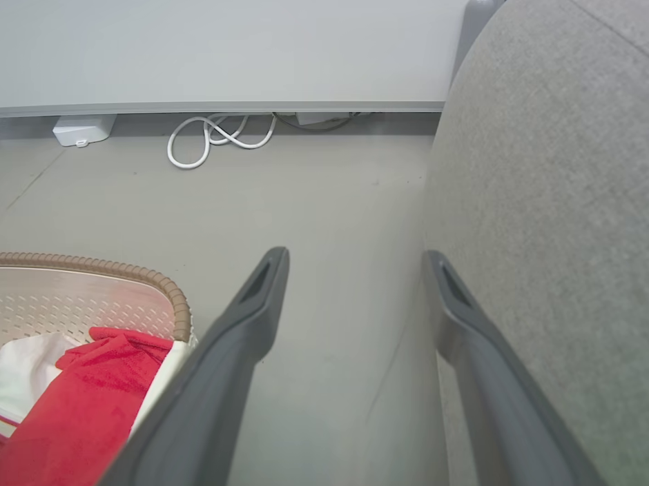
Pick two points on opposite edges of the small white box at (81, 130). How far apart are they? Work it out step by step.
Actual size: about 10.1 cm
Opposite edges: (53, 131), (110, 130)
Apparent size = sqrt((110 - 53)^2 + (131 - 130)^2) = 57 px
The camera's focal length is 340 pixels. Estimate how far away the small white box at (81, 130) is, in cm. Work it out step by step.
Distance = focal length * actual size / apparent size = 340 * 10.1 / 57 = 60.2 cm
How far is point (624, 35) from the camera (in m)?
0.13
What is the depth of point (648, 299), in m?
0.09
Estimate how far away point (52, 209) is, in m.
0.53
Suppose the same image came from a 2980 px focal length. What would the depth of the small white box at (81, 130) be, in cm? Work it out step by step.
Distance = focal length * actual size / apparent size = 2980 * 10.1 / 57 = 528.0 cm
